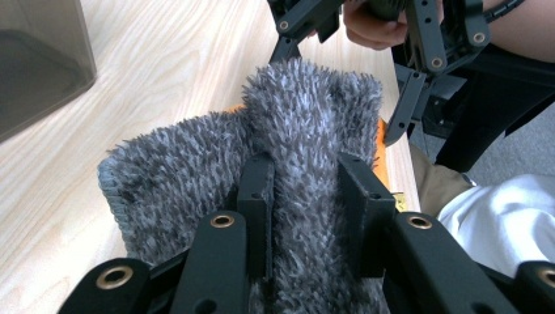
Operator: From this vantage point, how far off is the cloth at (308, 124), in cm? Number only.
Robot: 9.7
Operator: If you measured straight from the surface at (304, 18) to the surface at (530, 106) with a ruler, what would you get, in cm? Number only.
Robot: 41.5
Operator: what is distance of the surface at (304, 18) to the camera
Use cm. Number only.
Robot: 16.6
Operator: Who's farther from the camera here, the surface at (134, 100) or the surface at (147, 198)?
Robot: surface at (134, 100)
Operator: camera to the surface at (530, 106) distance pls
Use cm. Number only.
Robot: 40.0
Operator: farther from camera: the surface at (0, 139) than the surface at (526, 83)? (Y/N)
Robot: N
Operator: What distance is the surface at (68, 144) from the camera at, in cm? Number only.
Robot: 21.4
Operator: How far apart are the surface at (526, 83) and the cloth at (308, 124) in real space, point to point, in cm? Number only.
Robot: 42.3
